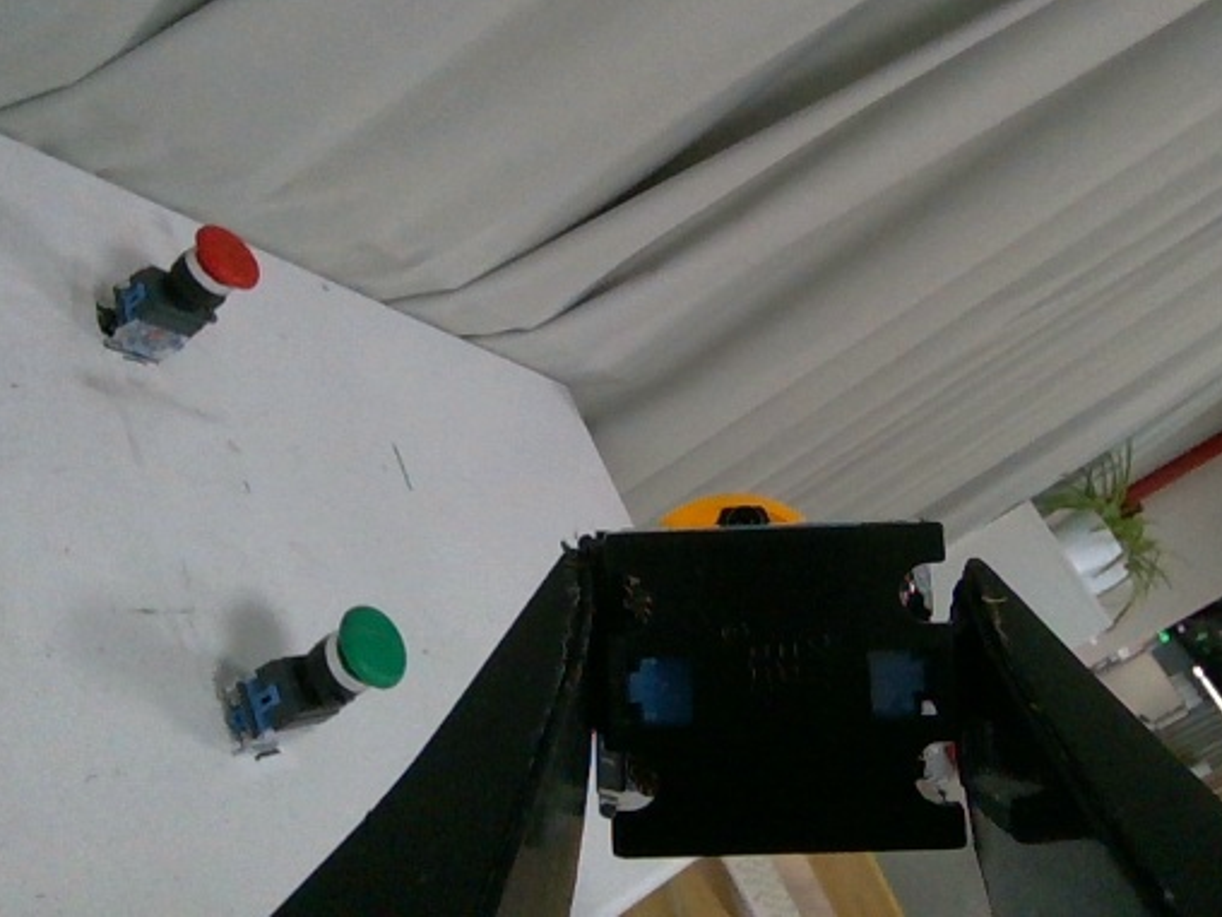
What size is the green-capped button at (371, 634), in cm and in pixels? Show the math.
Real size: about 3.4 cm
Endpoints: (371, 607), (371, 684)
Apparent size = 684 - 607 = 77 px
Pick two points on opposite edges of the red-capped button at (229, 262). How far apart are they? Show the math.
Real size: about 3.6 cm
Endpoints: (199, 232), (252, 284)
Apparent size = sqrt((252 - 199)^2 + (284 - 232)^2) = 74 px
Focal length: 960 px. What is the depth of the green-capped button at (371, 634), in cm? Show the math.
Distance from the camera = focal length * real size / apparent size = 960 * 3.4 / 77 = 42.4 cm
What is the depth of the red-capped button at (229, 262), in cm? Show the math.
Distance from the camera = focal length * real size / apparent size = 960 * 3.6 / 74 = 46.7 cm
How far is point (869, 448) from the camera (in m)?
1.470
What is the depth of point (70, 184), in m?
0.529
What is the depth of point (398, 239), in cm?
70.2
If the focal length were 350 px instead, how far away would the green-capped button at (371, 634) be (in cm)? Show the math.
Distance from the camera = focal length * real size / apparent size = 350 * 3.4 / 77 = 15.5 cm
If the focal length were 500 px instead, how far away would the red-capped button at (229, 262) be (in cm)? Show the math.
Distance from the camera = focal length * real size / apparent size = 500 * 3.6 / 74 = 24.3 cm
